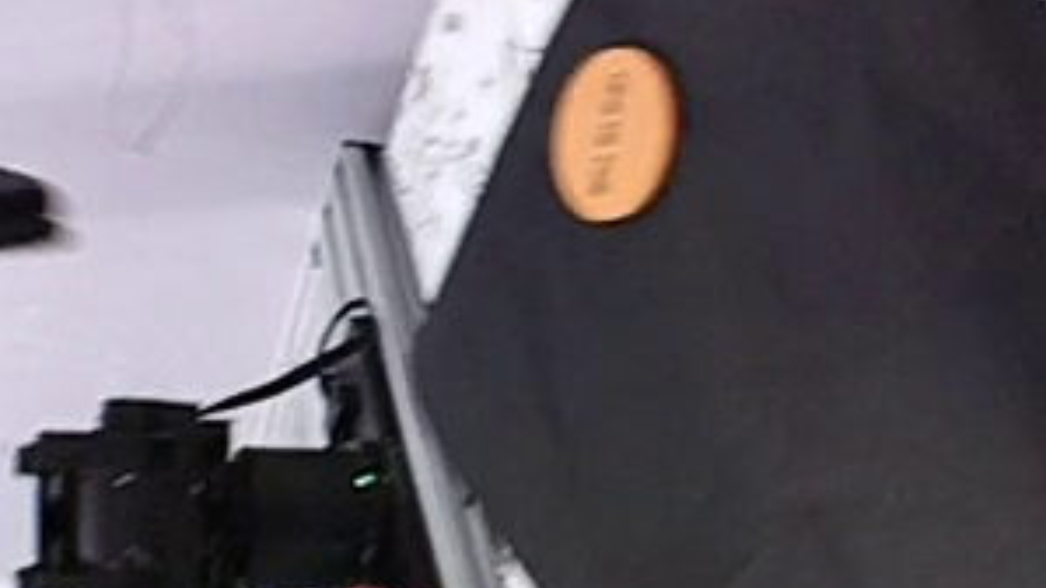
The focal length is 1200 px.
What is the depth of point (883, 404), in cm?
23.4
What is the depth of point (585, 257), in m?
0.340
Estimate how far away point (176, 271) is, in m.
0.652
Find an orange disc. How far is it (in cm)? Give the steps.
Position in the image: (613, 138)
Edges: (600, 223), (630, 47)
Size in the image = √((630 - 600)² + (223 - 47)²) = 179 px
Physical size ≈ 5.0 cm
Distance = focal length · physical size / size in the image = 1200 · 5.0 / 179 = 33.5 cm
